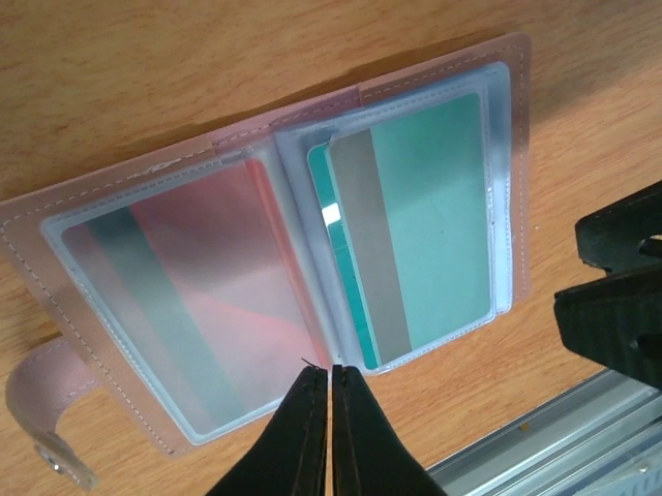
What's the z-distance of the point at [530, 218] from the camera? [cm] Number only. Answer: 15.9
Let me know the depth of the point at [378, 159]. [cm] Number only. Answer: 11.6
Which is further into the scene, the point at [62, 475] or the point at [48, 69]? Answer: point at [62, 475]
